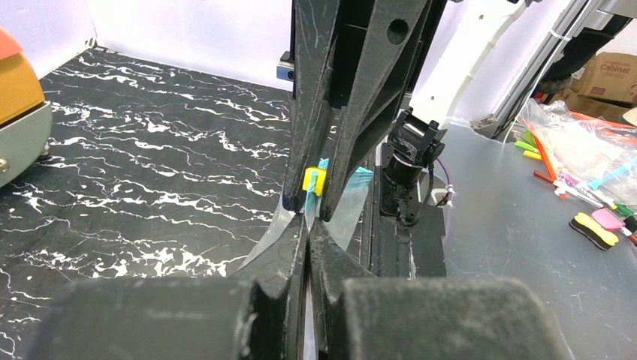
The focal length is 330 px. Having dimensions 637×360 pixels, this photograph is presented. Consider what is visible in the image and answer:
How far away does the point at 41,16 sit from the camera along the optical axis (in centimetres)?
67.4

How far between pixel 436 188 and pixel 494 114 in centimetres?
30.7

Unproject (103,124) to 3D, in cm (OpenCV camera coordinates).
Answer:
(-39.4, -11.0, 60.4)

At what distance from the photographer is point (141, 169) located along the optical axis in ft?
1.785

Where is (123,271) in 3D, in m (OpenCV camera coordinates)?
(-0.246, 0.115, 0.418)

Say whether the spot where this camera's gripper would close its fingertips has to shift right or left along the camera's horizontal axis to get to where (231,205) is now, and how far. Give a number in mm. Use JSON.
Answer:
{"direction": "left", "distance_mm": 128}

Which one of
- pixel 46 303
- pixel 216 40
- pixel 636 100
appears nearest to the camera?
pixel 46 303

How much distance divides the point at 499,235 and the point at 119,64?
0.884m

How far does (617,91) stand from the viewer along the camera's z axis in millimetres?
2171

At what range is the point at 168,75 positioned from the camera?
0.754m

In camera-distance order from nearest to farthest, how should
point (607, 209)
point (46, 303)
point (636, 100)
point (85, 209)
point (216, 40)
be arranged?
point (46, 303) < point (85, 209) < point (607, 209) < point (216, 40) < point (636, 100)

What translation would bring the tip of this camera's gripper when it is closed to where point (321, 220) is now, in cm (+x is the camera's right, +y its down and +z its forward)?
(0.5, -0.3, -1.6)

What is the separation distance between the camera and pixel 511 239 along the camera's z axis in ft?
1.841

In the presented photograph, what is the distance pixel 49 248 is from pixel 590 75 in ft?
9.691

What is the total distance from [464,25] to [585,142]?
53.1cm

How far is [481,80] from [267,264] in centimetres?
81.6

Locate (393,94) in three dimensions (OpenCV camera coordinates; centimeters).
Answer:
(3.9, -4.3, 15.6)

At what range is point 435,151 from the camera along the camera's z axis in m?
0.518

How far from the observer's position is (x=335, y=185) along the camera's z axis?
0.434 ft

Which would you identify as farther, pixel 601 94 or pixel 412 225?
pixel 601 94

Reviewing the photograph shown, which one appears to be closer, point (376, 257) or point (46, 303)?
point (46, 303)

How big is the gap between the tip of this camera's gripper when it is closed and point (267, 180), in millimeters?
429

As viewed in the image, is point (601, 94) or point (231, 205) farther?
point (601, 94)

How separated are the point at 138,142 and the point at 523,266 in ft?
2.282

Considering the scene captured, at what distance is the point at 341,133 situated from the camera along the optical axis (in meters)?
0.131

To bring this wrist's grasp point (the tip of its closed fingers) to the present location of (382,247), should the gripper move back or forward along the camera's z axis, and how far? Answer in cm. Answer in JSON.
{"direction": "forward", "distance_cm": 35.9}

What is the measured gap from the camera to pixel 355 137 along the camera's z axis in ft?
0.434
